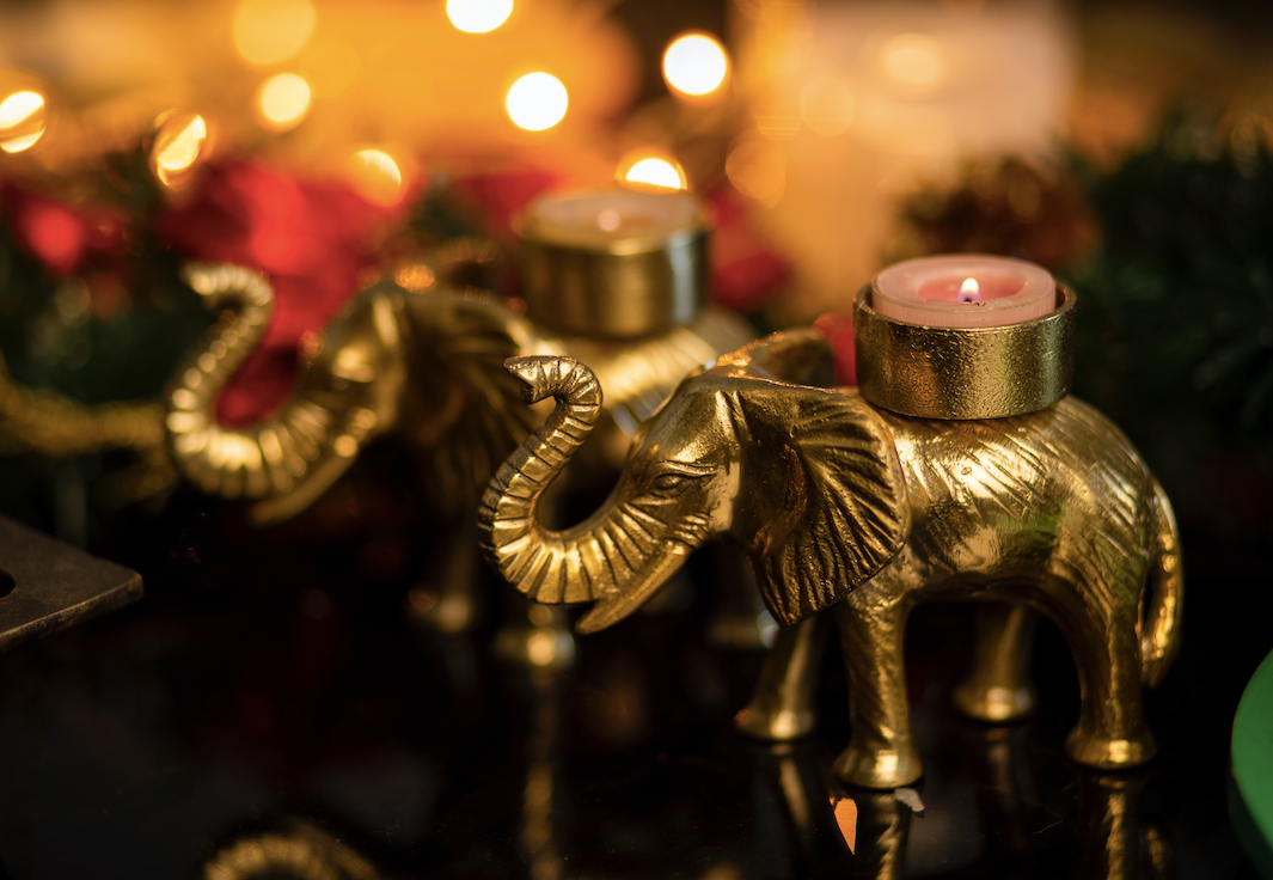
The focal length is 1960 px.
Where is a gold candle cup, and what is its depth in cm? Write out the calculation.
Position in the image: (965, 364)
Edge pixels: (858, 364), (1072, 364)
Apparent size = 1072 - 858 = 214 px
Real size ≈ 4.3 cm
Depth = focal length × real size / apparent size = 1960 × 4.3 / 214 = 39.4 cm
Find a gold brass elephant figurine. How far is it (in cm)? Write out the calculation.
Position in the image: (861, 535)
Edge pixels: (505, 464), (1181, 597)
Apparent size = √((1181 - 505)² + (597 - 464)²) = 689 px
Real size ≈ 14.4 cm
Depth = focal length × real size / apparent size = 1960 × 14.4 / 689 = 41.0 cm
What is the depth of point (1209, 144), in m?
0.550
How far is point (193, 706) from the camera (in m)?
0.466
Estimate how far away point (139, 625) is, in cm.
49.8
